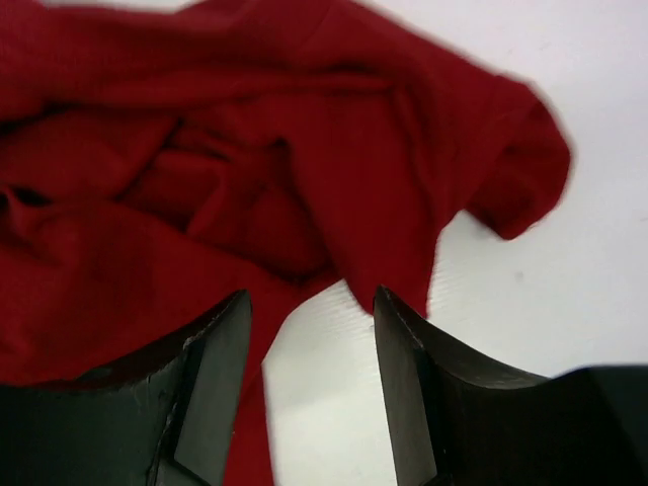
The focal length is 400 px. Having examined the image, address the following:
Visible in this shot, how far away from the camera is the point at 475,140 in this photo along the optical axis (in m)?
0.175

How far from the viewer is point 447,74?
163 millimetres

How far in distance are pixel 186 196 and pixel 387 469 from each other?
0.201 metres

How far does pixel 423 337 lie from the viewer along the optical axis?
0.310 ft

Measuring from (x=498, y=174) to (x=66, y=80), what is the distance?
18.8 cm

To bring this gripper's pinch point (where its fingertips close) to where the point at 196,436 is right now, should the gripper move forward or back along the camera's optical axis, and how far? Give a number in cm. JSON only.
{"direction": "back", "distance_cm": 6.5}

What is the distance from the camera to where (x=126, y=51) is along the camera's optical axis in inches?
5.58

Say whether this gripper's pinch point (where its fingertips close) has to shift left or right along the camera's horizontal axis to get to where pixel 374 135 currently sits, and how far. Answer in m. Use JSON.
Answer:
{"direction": "right", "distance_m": 0.025}

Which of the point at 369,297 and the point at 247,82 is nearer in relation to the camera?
the point at 247,82

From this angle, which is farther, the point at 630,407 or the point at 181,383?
the point at 181,383

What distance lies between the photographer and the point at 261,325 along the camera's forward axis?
20.2 centimetres

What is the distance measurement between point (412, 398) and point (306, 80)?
119 millimetres

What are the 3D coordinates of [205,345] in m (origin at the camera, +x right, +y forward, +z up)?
(-0.027, 0.091, -0.023)

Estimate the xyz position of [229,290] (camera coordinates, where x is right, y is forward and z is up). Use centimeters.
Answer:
(-4.7, 19.6, -2.2)

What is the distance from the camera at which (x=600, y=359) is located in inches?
9.85

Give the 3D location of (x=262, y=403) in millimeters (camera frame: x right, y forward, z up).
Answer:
(-36, 224, -89)

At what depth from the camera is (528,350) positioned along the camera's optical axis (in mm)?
243

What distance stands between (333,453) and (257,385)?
0.218 ft

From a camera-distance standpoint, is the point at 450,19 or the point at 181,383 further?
the point at 450,19

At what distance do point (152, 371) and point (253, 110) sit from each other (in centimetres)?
11.3

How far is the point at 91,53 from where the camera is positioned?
0.142 meters

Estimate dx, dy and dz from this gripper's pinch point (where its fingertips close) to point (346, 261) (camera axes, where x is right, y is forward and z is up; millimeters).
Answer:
(14, 27, 12)

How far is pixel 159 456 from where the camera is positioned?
6.6 centimetres

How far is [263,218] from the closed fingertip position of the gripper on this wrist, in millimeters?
62

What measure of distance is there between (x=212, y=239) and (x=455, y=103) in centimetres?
12.4

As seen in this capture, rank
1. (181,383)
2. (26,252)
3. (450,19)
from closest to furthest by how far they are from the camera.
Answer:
(181,383)
(26,252)
(450,19)

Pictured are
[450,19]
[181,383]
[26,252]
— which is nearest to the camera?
[181,383]
